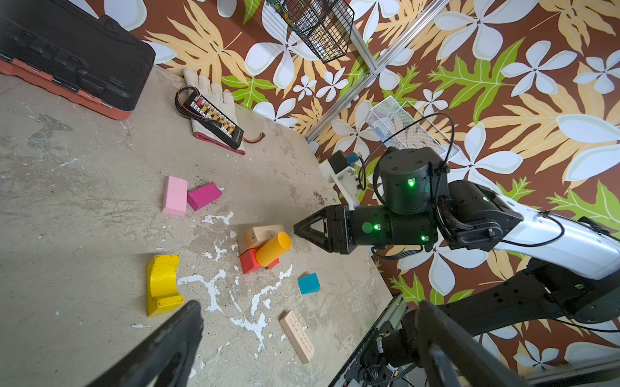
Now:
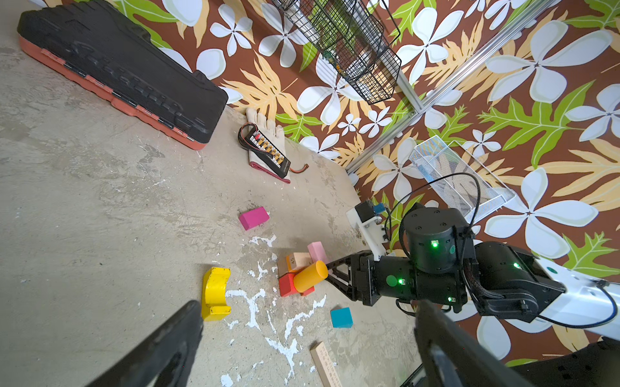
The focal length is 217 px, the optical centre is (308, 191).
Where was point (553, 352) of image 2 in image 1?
[486, 281]
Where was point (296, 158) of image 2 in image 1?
[250, 127]
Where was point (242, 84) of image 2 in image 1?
[174, 38]
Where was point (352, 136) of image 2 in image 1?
[309, 100]
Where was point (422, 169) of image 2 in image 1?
[379, 131]
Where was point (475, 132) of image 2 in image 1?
[425, 91]
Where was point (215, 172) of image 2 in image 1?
[150, 146]
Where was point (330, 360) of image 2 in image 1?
[300, 325]
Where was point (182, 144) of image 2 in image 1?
[97, 113]
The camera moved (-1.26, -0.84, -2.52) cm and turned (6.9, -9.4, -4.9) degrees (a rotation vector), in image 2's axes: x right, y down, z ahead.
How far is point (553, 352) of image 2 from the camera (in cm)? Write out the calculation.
Same point in image 1: (486, 281)
Lens distortion: small, but non-square pixels can throw off triangulation
Estimated depth ≈ 53.8 cm
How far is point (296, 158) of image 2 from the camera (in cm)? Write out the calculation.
Same point in image 1: (250, 127)
Lens distortion: small
Corrected for the turn = (250, 127) rotated by (-6.9, 9.4, 4.9) degrees = (292, 153)
Parallax in y = 153 - 158 = -5 px, too small to triangulate
Estimated depth ≈ 73.3 cm
